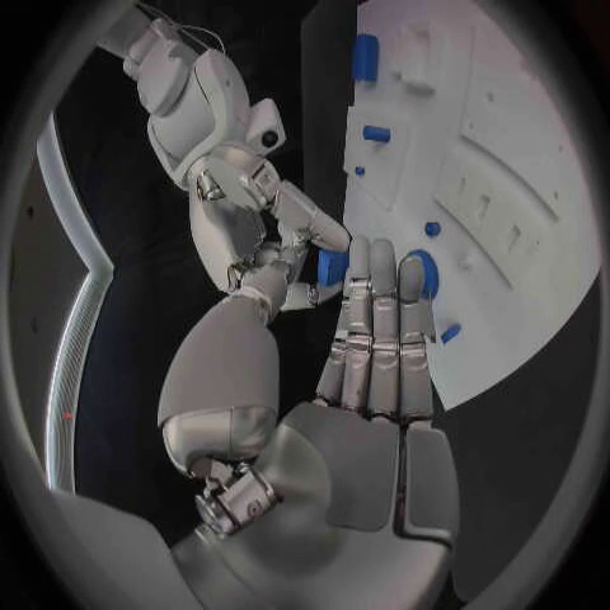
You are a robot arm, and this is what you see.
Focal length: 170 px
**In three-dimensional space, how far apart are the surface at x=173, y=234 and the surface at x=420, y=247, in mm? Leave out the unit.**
1701

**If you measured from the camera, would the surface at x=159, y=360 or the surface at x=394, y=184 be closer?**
surface at x=394, y=184

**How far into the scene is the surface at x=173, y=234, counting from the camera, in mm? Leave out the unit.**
1176

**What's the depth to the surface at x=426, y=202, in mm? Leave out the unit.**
168

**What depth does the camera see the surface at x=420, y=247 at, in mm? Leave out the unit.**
198

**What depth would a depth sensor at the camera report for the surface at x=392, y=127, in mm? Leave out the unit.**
165

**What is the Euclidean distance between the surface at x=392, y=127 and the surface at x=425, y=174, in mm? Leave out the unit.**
70

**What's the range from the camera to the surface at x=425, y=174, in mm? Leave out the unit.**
155

